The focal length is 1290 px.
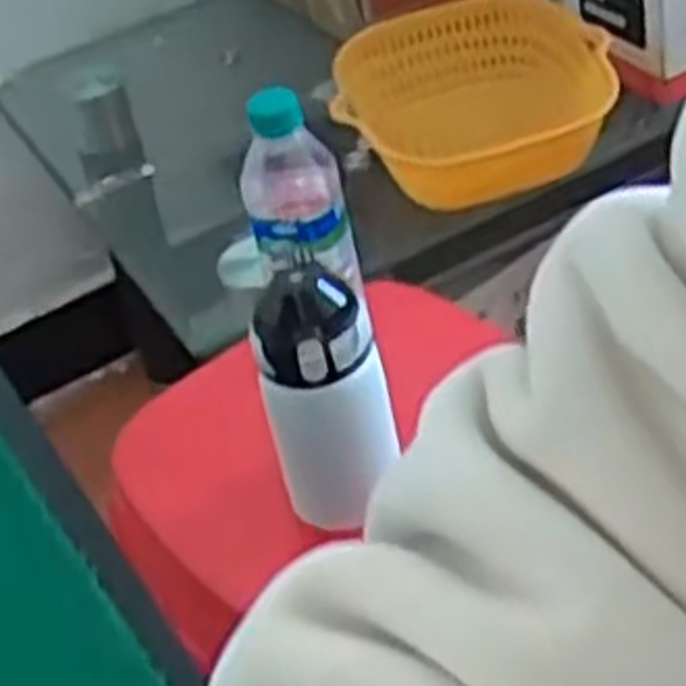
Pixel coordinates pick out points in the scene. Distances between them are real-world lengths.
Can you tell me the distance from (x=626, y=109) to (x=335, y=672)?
36.67 inches

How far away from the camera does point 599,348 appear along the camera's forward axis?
0.26 meters

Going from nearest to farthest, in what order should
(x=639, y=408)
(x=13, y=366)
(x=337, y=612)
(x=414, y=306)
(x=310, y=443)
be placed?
(x=639, y=408) < (x=337, y=612) < (x=310, y=443) < (x=414, y=306) < (x=13, y=366)

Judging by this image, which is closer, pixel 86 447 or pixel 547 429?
pixel 547 429

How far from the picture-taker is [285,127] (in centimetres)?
80.3

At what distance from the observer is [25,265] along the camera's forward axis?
1.57 metres

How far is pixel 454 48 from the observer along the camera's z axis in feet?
3.78

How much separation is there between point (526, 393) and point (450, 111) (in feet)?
3.02

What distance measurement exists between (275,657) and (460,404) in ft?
0.22

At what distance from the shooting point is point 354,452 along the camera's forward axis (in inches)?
30.48

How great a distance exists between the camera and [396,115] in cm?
113.0

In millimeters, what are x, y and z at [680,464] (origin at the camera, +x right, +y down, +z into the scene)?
(63, 23, 243)

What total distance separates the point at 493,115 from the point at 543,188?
106 mm

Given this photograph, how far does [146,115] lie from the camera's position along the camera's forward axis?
4.719 ft

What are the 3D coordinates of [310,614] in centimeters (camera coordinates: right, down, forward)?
(-0.7, 5.7, 27.7)

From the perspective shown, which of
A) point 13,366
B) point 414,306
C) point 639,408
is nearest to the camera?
point 639,408

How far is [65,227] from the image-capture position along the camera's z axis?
5.043 ft

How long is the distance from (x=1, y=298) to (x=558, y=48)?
78.9 centimetres

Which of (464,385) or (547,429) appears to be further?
(464,385)

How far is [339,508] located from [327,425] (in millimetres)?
58

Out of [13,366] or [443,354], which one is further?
[13,366]

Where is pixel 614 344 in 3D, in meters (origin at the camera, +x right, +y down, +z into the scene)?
(0.055, 0.000, 0.259)

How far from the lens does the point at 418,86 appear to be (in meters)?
1.15
